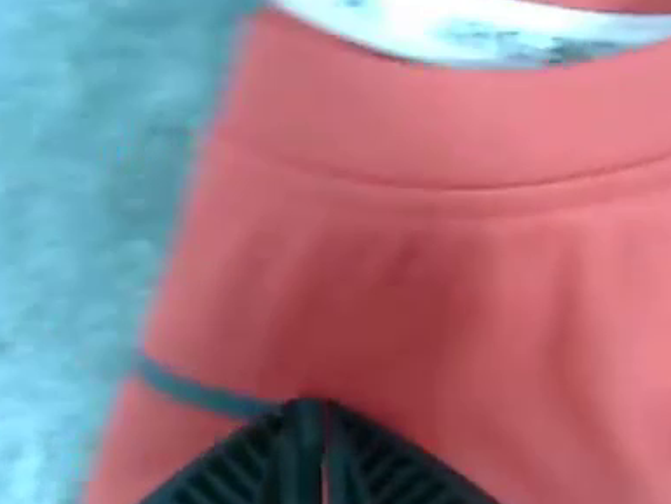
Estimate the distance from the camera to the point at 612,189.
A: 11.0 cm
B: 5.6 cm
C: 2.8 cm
A: 11.0 cm
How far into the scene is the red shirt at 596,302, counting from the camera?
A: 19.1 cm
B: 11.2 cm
B: 11.2 cm
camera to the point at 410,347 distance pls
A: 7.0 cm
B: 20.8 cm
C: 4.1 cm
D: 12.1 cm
D: 12.1 cm
